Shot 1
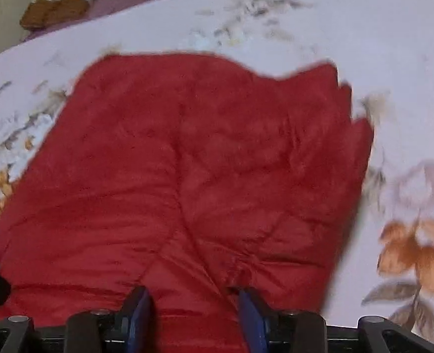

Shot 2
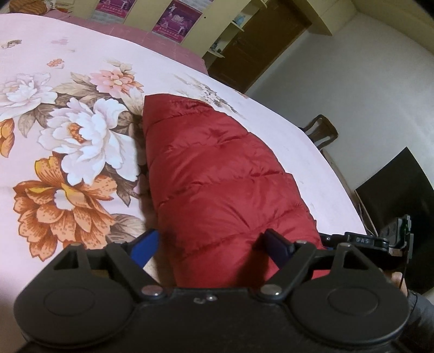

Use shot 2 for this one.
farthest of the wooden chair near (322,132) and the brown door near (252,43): the brown door
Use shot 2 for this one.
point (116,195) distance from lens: 154 mm
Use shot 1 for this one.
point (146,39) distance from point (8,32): 1386 mm
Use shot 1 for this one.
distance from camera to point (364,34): 350 mm
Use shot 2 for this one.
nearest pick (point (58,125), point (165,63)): point (58,125)
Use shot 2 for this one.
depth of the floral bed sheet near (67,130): 154 mm
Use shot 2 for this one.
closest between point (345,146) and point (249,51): point (345,146)
